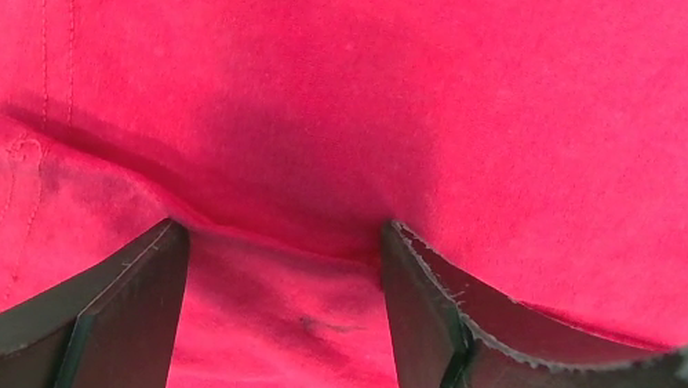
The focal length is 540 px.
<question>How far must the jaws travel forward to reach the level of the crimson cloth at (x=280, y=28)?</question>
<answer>approximately 26 mm</answer>
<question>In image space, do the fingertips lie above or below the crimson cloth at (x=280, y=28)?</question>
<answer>below</answer>
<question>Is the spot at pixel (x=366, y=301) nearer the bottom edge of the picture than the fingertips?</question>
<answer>yes</answer>
